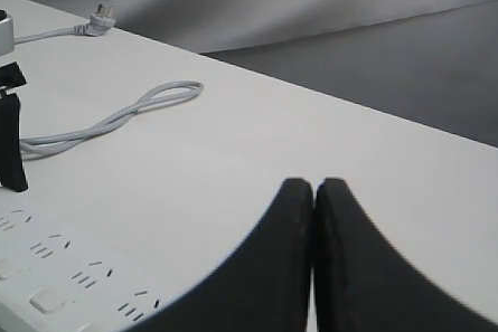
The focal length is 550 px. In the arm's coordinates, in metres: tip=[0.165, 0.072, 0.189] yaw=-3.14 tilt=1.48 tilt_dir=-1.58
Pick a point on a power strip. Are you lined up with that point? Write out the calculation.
Power strip: pixel (55, 288)
Going straight down, the gripper lands: below the image
Gap right in the image ≈ -0.129 m
Gap up in the image ≈ 0.159 m
Image right, in the arm's axes = (cos(yaw), sin(yaw)) = (cos(-3.14), sin(-3.14)) = (-1.000, -0.002)
Image up, in the arm's axes = (-sin(yaw), cos(yaw)) = (0.002, -1.000)
Move = gap right × image right + gap up × image up = -0.129 × (-1.000, -0.002) + 0.159 × (0.002, -1.000) = (0.129, -0.159) m
New position = tip + move = (0.165, 0.072) + (0.129, -0.159) = (0.294, -0.087) m
Length of the move = √(0.129² + (-0.159)²) = 0.205 m
Lined up (within 0.02 m)? 0.205 ≥ 0.02, so no
